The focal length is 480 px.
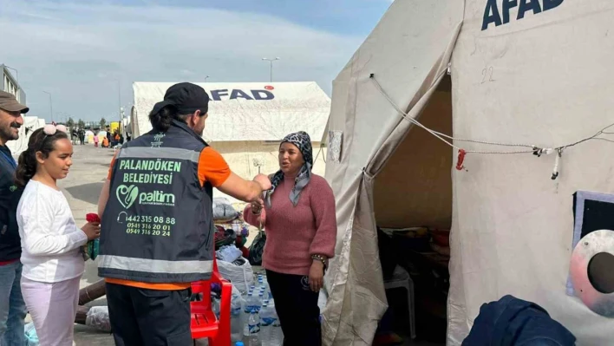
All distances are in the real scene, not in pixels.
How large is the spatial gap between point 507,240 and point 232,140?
9.15 metres

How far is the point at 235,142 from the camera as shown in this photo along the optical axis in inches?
445

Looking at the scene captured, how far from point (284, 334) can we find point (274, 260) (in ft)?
1.84

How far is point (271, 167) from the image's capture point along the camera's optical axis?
11.6 metres

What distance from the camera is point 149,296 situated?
2.21 metres

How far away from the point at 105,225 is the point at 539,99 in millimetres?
2183

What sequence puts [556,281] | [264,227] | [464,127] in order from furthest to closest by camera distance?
[264,227], [464,127], [556,281]

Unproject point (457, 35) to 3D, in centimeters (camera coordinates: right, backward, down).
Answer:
(92, -296, -85)

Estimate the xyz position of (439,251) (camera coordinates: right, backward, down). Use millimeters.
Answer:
(1456, -5312, 859)

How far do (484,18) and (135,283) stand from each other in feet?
7.66

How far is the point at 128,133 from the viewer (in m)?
19.9

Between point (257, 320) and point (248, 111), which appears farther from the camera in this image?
point (248, 111)

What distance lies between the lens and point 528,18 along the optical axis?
243 centimetres

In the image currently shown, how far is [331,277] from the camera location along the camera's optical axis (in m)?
4.22

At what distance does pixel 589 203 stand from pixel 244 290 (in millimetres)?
3798

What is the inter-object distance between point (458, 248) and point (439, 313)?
1.99 meters

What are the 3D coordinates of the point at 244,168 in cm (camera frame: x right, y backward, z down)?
(-148, -1138, -10)

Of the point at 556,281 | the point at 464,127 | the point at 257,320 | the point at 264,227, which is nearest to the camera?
the point at 556,281

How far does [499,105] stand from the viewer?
2.61 metres

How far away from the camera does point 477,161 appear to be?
2764 millimetres

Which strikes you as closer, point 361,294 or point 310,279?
point 310,279

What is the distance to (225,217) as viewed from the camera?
8797 mm

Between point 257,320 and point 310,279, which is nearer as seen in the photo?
point 310,279
